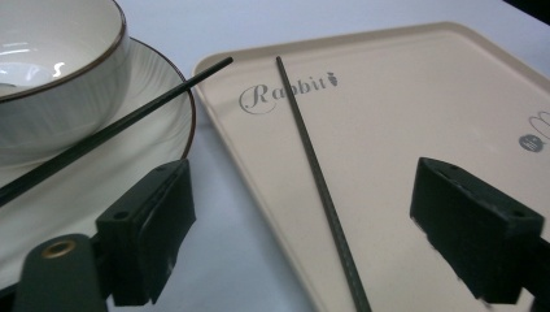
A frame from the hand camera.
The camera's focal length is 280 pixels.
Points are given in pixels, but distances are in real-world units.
### Point (130, 150) and point (413, 29): distance?
About 13.5 in.

### Would you say point (35, 118) or point (52, 40) is farther from the camera?
Point (52, 40).

### How much distance separates the camera from point (346, 237)?
About 6.5 in.

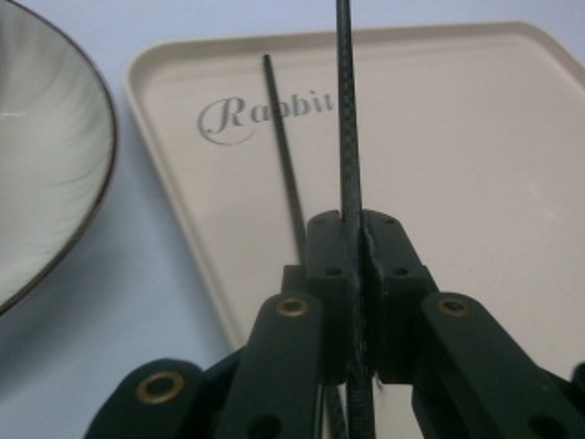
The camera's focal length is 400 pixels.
### Point (432, 372) and point (57, 63): distance?
About 7.5 in.

### Would you say point (57, 63) or point (432, 372) is farther from the camera?
Point (57, 63).

### How much distance separates the camera from point (130, 182)?
About 7.2 in.

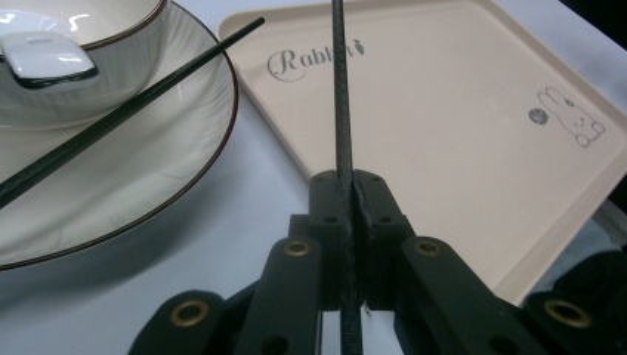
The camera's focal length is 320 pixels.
### Point (275, 144) and point (120, 129): distance?
About 3.4 in.

### Would you say point (482, 135) or point (166, 145) is farther from the camera?
Point (482, 135).

### How much distance separates the camera from point (244, 299)?
About 2.6 in.

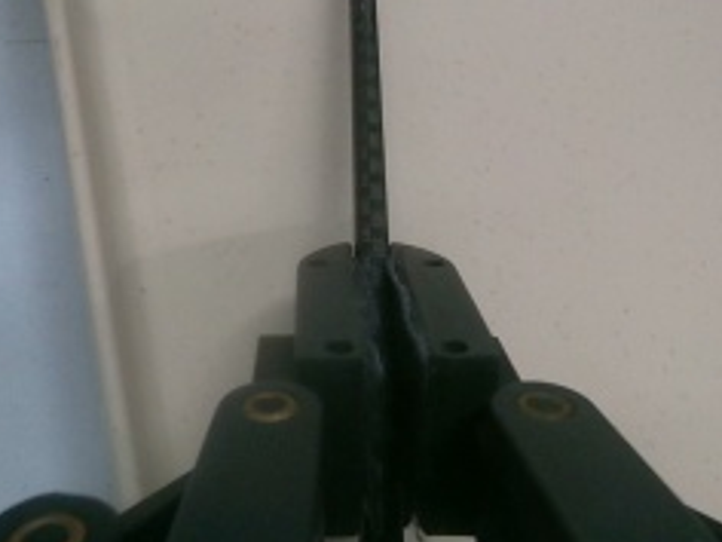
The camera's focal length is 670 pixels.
### Point (686, 280) and point (558, 430): distance?
About 3.6 in.

### Would you say point (686, 280) or point (334, 519) is farther from the camera?
Point (686, 280).

### How much distance separates the camera from point (631, 197)?
About 5.8 in.

